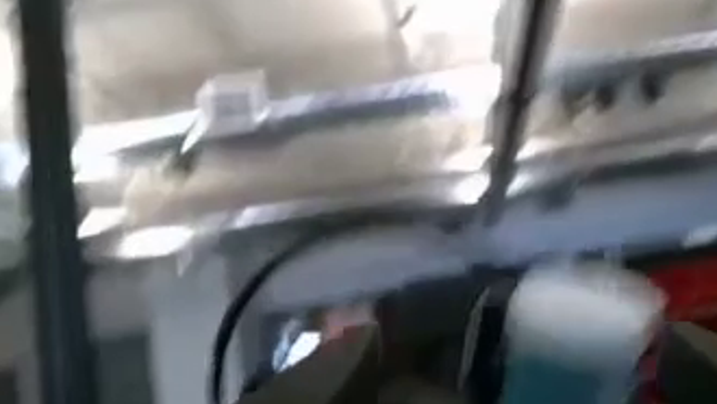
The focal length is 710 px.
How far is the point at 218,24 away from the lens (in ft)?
11.002

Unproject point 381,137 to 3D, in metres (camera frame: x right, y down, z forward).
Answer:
(0.148, -0.378, 4.213)

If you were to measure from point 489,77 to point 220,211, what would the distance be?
2.147 m

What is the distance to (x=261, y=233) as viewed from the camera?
17.011ft

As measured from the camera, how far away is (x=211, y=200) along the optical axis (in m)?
4.768

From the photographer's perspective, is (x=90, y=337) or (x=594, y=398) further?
(x=90, y=337)

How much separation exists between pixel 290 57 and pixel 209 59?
1.277 feet

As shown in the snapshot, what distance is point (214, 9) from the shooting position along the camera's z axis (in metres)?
3.253

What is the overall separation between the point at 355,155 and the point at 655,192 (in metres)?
1.988

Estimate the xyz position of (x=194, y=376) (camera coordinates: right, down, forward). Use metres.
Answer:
(-1.103, 1.200, 4.933)

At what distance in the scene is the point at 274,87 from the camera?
3.863 meters

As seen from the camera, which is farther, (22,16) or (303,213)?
(303,213)

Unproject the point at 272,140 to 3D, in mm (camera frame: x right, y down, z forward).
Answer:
(-474, -350, 4131)

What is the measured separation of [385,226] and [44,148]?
4.232 meters

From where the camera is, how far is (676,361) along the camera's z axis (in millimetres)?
93

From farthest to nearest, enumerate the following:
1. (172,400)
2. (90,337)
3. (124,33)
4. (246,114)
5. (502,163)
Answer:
(172,400) > (502,163) > (246,114) > (124,33) > (90,337)

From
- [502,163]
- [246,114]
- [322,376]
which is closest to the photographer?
[322,376]

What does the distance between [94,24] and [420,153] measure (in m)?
1.962

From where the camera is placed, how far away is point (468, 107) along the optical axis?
385.2cm

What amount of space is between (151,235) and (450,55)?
2.566 m

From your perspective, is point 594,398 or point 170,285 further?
point 170,285

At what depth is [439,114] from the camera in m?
3.940

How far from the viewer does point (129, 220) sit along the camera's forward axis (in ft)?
15.573
